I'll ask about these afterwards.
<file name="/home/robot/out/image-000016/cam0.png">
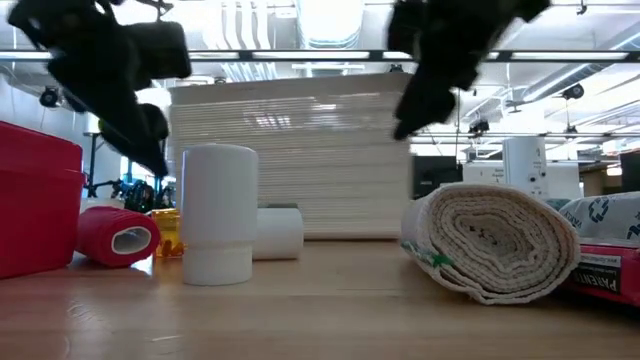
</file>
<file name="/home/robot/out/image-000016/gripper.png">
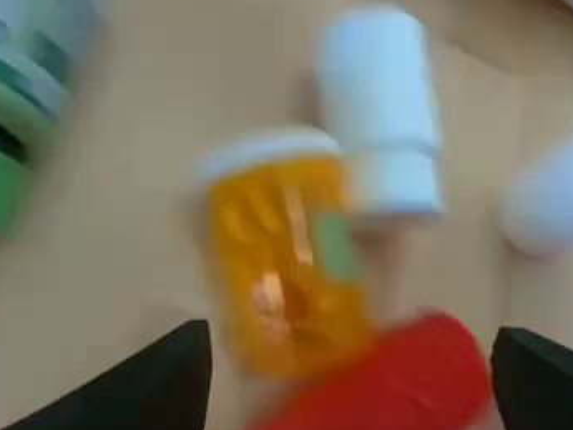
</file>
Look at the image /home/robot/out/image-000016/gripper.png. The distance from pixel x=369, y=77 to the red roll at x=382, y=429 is 11.6cm.
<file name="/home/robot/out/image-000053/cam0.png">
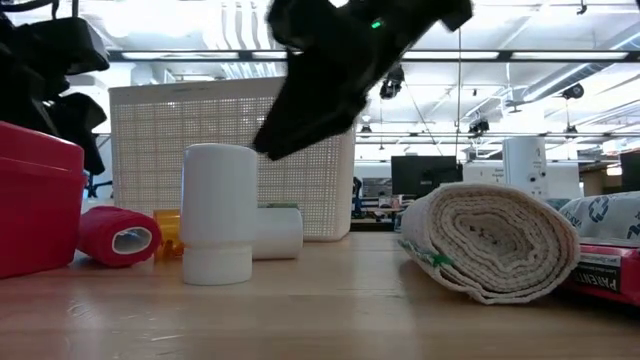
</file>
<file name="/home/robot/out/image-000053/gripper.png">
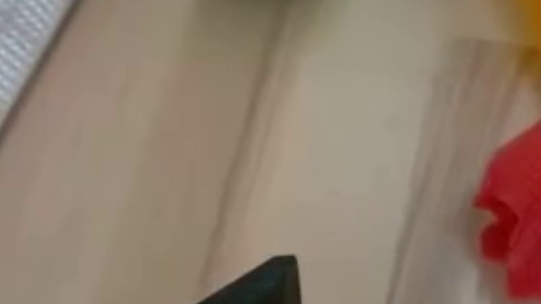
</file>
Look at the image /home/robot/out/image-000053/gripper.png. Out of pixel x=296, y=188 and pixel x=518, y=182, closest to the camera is pixel x=518, y=182.
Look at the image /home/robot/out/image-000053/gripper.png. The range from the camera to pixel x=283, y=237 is 20.1cm.
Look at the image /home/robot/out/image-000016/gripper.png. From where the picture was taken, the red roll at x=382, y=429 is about 14.8cm away.
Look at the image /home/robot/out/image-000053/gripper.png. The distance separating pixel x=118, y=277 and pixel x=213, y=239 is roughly 3.1cm.
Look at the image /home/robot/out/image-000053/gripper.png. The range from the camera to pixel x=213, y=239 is 20.5cm.
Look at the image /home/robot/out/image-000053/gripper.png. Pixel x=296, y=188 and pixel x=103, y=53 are 8.7cm apart.
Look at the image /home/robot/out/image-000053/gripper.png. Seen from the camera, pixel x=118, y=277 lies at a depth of 20.7cm.
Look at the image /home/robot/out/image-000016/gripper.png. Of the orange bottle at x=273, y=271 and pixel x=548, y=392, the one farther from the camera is the orange bottle at x=273, y=271.
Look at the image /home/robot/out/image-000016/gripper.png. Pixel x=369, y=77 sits 18.9cm from the camera.
